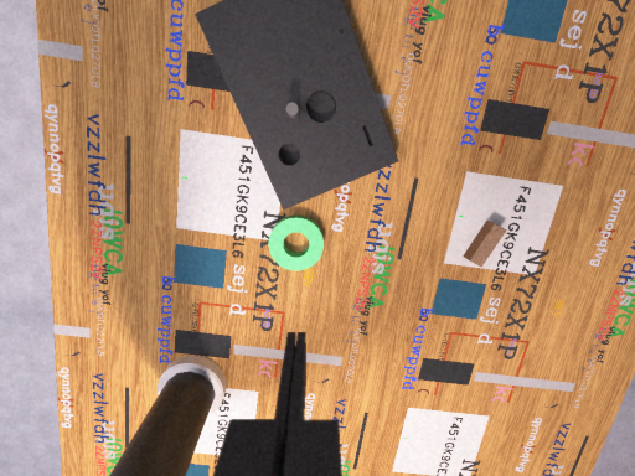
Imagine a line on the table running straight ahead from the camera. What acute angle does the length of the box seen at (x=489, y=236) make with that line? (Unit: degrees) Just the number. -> 33
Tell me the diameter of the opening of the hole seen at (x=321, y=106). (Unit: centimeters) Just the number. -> 3
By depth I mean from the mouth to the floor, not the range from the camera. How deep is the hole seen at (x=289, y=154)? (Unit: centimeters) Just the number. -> 2
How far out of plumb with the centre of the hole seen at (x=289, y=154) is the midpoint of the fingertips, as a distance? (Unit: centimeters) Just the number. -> 8
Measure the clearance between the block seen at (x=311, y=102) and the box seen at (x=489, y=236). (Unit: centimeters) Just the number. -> 14
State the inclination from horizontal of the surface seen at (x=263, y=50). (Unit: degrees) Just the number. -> 0
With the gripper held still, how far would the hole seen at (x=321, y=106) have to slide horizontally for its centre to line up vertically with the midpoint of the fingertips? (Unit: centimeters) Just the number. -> 13
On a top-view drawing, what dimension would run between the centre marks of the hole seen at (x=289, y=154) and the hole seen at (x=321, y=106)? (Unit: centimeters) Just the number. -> 6
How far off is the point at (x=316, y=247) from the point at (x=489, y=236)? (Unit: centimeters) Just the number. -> 21
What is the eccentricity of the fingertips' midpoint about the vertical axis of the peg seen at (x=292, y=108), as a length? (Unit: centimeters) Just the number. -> 12
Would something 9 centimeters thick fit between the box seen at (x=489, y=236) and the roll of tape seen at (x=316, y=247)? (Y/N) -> Y
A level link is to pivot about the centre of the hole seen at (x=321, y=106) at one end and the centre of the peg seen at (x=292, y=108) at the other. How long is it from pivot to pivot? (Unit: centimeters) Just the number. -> 3
